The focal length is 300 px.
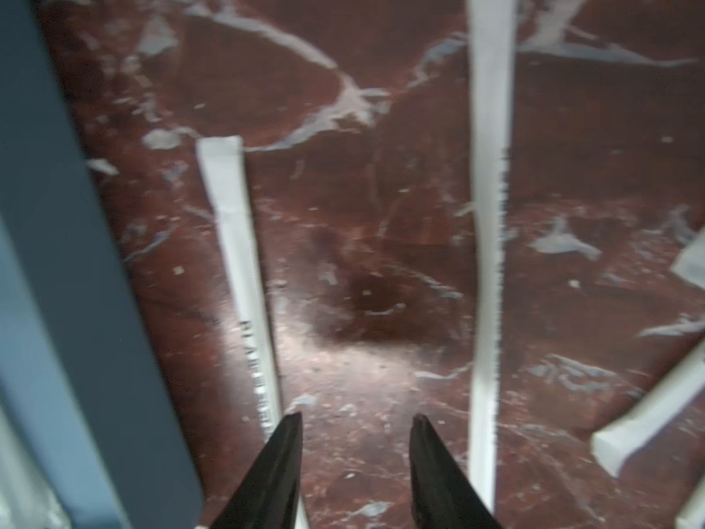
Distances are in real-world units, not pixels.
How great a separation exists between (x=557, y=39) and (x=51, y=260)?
0.593ft

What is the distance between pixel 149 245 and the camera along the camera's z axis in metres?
0.12

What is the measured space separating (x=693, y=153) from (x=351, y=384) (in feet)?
0.51

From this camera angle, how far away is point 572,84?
104 mm

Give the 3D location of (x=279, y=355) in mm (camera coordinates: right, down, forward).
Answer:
(-32, 37, 130)

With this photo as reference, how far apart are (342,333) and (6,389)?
0.500 feet

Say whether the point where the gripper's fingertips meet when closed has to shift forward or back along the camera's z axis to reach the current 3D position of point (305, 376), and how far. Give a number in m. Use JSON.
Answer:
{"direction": "forward", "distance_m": 0.036}

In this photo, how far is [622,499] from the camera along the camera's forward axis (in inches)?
5.45

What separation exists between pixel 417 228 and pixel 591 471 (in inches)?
5.26

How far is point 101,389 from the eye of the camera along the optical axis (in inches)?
3.99

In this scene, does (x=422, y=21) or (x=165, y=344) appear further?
(x=165, y=344)

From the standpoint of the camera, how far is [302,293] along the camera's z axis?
0.12 meters

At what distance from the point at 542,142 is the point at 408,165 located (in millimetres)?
49

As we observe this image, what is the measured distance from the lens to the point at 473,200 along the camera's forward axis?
11.3cm

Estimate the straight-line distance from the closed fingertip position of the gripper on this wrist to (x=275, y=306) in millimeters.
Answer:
55

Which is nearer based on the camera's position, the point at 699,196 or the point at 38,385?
the point at 699,196

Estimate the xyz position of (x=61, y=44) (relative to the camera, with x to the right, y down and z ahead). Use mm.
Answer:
(-106, -75, 107)

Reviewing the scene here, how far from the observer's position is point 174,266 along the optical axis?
4.86 inches

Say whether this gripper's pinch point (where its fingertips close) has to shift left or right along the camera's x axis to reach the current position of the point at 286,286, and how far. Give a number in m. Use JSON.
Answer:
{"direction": "left", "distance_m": 0.029}

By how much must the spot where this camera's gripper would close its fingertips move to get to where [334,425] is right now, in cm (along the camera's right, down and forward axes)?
(-0.9, 1.9, 4.1)

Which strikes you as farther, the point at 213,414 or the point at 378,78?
the point at 213,414

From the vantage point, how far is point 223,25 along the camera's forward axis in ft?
0.34

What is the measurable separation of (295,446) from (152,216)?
0.10m

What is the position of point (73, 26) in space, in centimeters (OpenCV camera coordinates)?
(-10.0, -8.0, 10.6)

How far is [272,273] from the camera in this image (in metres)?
0.12
